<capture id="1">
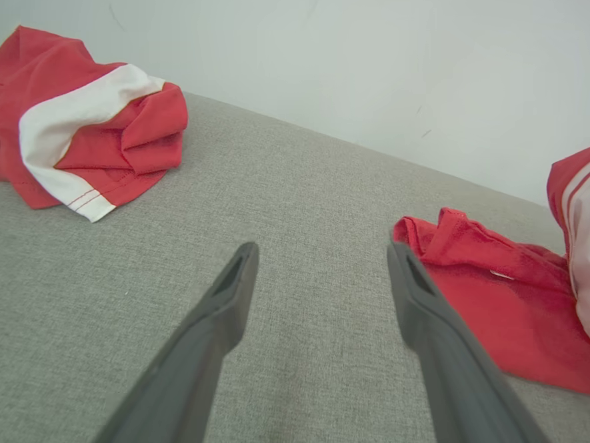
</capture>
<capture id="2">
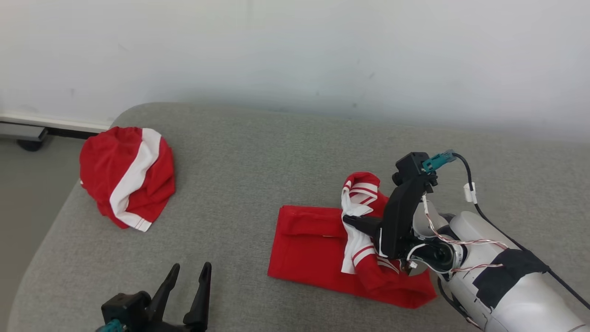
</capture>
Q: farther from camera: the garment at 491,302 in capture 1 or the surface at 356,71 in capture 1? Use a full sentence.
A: Of the garment at 491,302 in capture 1 and the surface at 356,71 in capture 1, the more distant from the viewpoint is the surface at 356,71 in capture 1.
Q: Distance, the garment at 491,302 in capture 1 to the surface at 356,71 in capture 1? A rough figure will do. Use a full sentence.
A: distance from the garment at 491,302 in capture 1 to the surface at 356,71 in capture 1 is roughly 17 in
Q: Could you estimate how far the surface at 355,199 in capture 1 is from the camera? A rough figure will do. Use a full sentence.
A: The photo places the surface at 355,199 in capture 1 at a depth of 12 in.
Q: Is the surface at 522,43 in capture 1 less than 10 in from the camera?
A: no
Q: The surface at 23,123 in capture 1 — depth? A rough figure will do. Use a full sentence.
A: The distance from the camera to the surface at 23,123 in capture 1 is 8 in.
